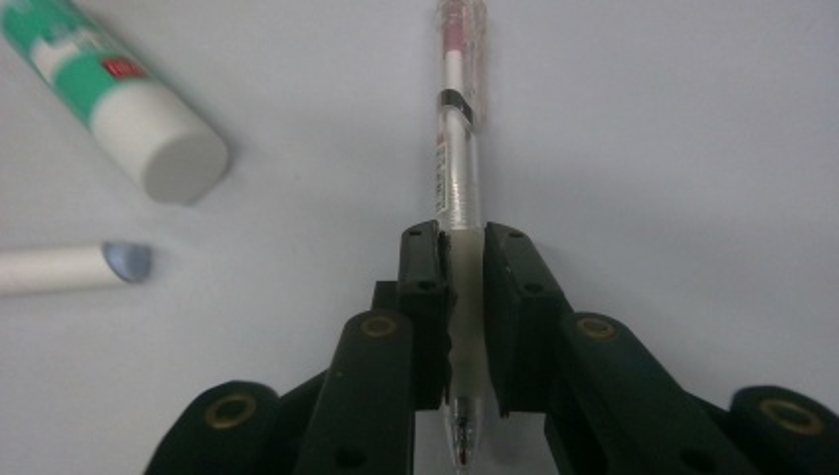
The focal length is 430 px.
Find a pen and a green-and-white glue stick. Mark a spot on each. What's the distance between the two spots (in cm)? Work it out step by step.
Pen: pixel (464, 117), depth ≈ 10.0 cm
Green-and-white glue stick: pixel (167, 149), depth ≈ 11.1 cm
Difference in the image plane ≈ 7.6 cm
Depth difference = 11.1 - 10.0 = 1.1 cm
Straight-line distance = √(difference in the image plane² + depth difference²) = √(7.6² + 1.1²) = 7.7 cm
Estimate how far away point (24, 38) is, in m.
0.128
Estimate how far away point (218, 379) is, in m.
0.114
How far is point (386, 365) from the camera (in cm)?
6.1
